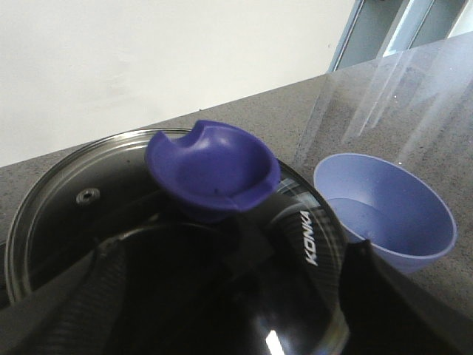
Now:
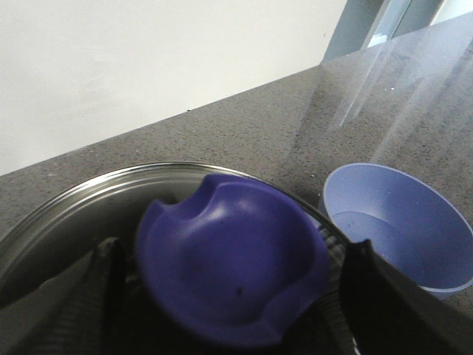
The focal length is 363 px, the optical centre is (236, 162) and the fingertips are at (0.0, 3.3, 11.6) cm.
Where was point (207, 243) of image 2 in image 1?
[195, 164]
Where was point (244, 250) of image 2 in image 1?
[221, 170]
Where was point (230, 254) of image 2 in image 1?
[211, 171]
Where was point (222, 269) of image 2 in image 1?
[204, 178]
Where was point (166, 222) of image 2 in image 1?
[167, 144]
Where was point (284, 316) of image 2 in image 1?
[244, 204]
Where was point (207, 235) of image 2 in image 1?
[195, 159]
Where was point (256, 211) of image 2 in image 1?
[233, 147]
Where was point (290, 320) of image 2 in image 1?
[247, 206]
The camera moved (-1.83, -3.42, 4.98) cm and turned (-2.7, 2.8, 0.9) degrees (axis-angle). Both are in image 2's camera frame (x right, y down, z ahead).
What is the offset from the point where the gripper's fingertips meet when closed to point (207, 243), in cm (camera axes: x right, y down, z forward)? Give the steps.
In image 1: (195, 164)
Lens distortion: small
Without the rotation = (195, 164) rotated by (2.7, -2.8, -0.9) degrees = (177, 148)
Parallax in y = 148 - 243 = -95 px
Pixels from centre = 148 - 162 = -14 px
Depth = (focal length * move down - pixels from centre * move ahead) / parallax = (363 * (-3.42) - (-14) * 4.98) / (-95) = (-1241.46 - (-69.72)) / (-95) = -1171.74 / (-95) = 12.3 cm
Right of the camera = (x - centre x) * depth / focal length = (207 - 236) * 12.3 / 363 = -1.0 cm
Down from the camera = (y - centre y) * depth / focal length = (243 - 162) * 12.3 / 363 = 2.7 cm
From the fingertips = (right, down, depth) - fingertips = (-1.0, 2.7, 12.3) - (0.0, 3.3, 11.6) = (-1.0, -0.6, 0.7) cm
Would the fingertips close on that exact spot? maybe
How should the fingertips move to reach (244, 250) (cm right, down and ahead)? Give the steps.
In image 1: (221, 170)
Lens distortion: small
Without the rotation = (221, 170) rotated by (2.7, -2.8, -0.9) degrees = (203, 153)
Parallax in y = 153 - 250 = -97 px
Pixels from centre = 153 - 162 = -9 px
Depth = (focal length * move down - pixels from centre * move ahead) / parallax = (363 * (-3.42) - (-9) * 4.98) / (-97) = (-1241.46 - (-44.82)) / (-97) = -1196.64 / (-97) = 12.3 cm
Right of the camera = (x - centre x) * depth / focal length = (244 - 236) * 12.3 / 363 = 0.3 cm
Down from the camera = (y - centre y) * depth / focal length = (250 - 162) * 12.3 / 363 = 3.0 cm
From the fingertips = (right, down, depth) - fingertips = (0.3, 3.0, 12.3) - (0.0, 3.3, 11.6) = (0.3, -0.3, 0.7) cm
Would the fingertips close on that exact spot? maybe
